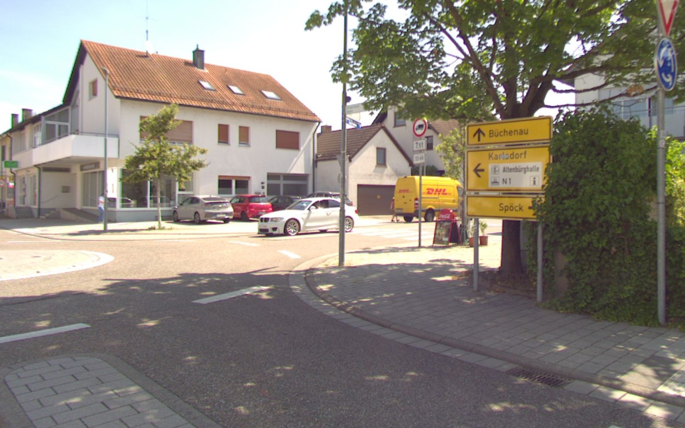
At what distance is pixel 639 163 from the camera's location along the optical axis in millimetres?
5946

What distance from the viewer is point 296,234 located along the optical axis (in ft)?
62.3

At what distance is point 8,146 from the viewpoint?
45847mm

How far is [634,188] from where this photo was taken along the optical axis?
5984 millimetres

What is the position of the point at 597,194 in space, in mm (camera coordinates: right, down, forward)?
(3180, -230, 6134)

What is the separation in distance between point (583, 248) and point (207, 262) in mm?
8350

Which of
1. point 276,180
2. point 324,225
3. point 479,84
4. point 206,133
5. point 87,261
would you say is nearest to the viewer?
point 479,84

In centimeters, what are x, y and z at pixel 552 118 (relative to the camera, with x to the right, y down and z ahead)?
(287, -127, 672)

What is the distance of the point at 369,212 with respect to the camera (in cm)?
3497

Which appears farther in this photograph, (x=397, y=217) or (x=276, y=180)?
(x=276, y=180)

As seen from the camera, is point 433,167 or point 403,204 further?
point 433,167

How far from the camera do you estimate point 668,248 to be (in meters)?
6.04

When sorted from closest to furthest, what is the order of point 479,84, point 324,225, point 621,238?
1. point 621,238
2. point 479,84
3. point 324,225

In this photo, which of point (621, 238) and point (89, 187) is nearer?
point (621, 238)

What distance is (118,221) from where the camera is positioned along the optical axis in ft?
94.2

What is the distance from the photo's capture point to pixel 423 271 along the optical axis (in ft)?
33.4

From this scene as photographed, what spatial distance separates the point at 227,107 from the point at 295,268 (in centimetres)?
2284

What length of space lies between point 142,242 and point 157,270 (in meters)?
8.21

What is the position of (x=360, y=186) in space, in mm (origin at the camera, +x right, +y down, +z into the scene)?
(1221, -1807, 33993)

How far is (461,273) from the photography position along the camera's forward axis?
32.8ft

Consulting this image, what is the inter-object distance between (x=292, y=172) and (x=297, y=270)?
2441 cm

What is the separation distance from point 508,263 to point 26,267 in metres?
10.1

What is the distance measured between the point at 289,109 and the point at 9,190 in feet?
86.8
